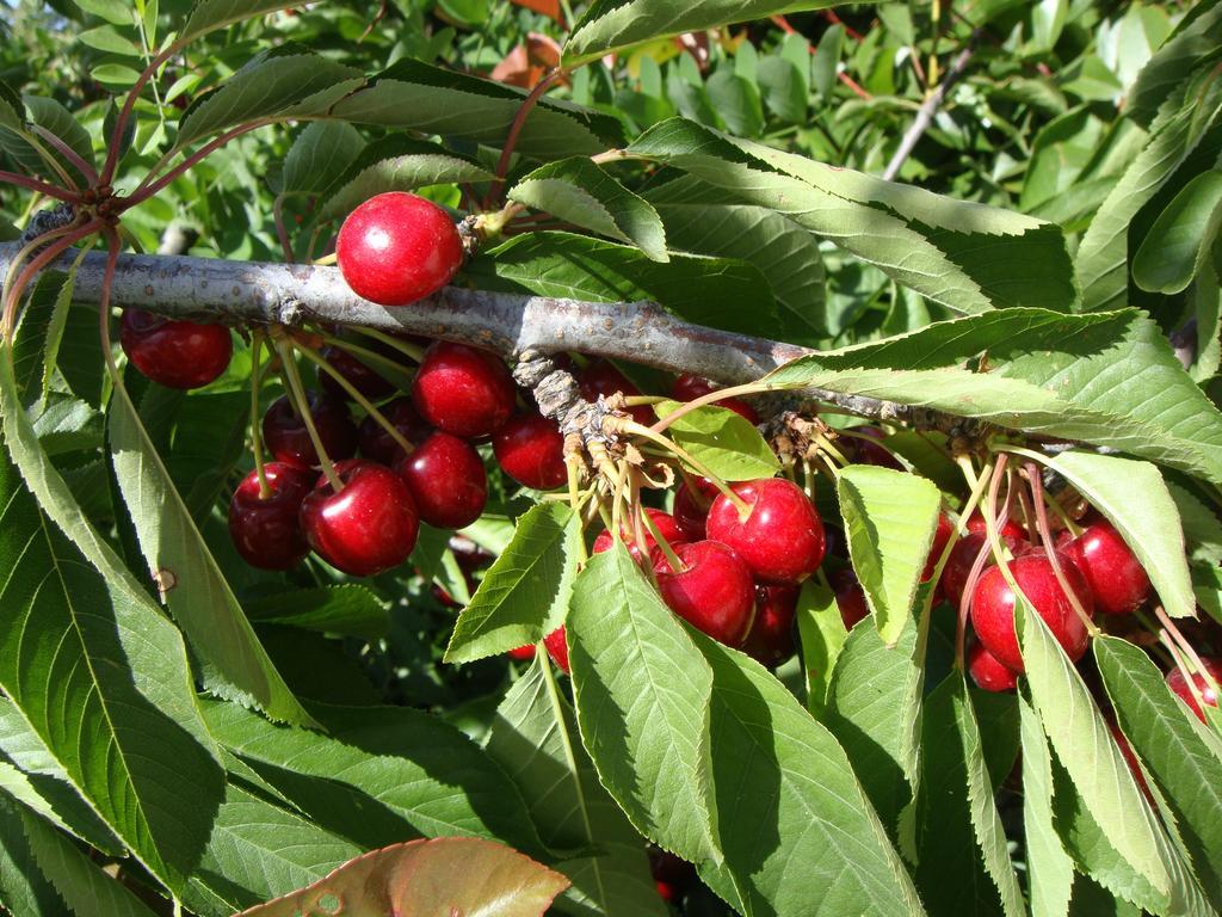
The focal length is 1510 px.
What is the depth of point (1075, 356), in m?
0.272
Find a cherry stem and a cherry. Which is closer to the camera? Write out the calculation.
Cherry stem: pixel (303, 406), depth ~ 28.9 cm
Cherry: pixel (397, 248), depth ~ 26.2 cm
Compare the depths: 26.2 < 28.9
Answer: cherry
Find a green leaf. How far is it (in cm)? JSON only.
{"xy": [884, 221], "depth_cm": 27.2}
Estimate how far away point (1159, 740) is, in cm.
27.5
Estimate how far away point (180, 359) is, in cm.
28.6
